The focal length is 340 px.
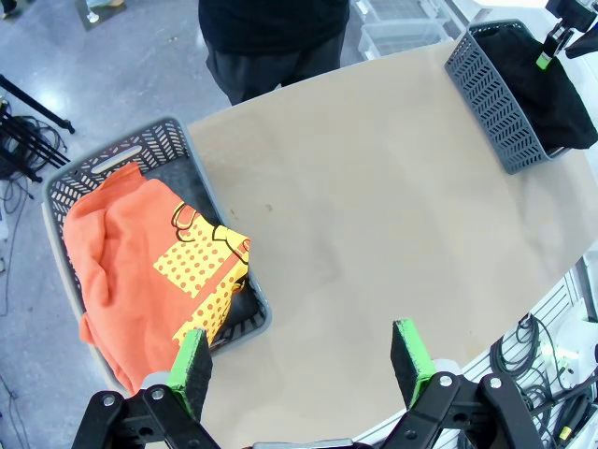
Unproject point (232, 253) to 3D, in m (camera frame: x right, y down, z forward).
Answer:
(-0.072, 0.029, 0.363)

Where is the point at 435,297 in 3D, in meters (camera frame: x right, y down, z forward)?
(0.237, 0.123, 0.540)

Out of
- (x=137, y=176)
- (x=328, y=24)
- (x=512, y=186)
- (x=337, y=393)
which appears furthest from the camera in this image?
(x=328, y=24)

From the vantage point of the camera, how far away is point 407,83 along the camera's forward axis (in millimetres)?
606

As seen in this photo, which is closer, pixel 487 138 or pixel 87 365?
pixel 487 138

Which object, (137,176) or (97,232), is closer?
(97,232)

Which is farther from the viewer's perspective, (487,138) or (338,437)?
(487,138)

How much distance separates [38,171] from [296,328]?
1.58 meters

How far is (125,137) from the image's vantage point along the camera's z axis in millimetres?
399

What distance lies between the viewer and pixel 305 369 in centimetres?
49.5

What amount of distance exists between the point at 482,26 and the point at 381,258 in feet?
1.67

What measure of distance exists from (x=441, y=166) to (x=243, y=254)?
1.361 feet

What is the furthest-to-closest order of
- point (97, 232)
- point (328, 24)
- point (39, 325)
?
1. point (39, 325)
2. point (328, 24)
3. point (97, 232)

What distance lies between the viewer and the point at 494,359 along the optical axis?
669 mm

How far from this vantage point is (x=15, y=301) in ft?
3.92

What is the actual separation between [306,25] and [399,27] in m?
1.25

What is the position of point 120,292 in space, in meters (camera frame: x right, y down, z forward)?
(-0.188, 0.070, 0.319)

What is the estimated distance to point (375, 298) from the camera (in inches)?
20.74

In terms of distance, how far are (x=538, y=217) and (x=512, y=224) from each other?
3.51 inches

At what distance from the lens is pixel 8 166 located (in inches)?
49.70

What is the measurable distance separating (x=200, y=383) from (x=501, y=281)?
619 mm

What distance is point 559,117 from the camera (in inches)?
18.91

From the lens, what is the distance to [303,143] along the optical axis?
556mm
